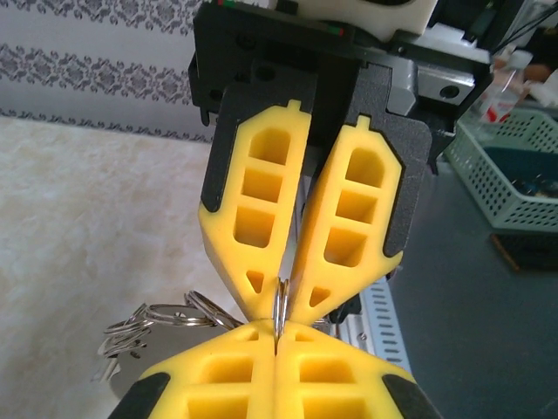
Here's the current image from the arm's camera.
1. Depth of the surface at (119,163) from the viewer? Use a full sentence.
The range from the camera to the surface at (119,163) is 23 in.
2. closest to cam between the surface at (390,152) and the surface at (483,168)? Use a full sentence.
From the camera's viewpoint, the closer of the surface at (390,152) and the surface at (483,168) is the surface at (390,152).
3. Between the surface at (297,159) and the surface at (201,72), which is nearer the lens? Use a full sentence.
Looking at the surface at (201,72) and the surface at (297,159), what sits nearer the lens is the surface at (297,159).
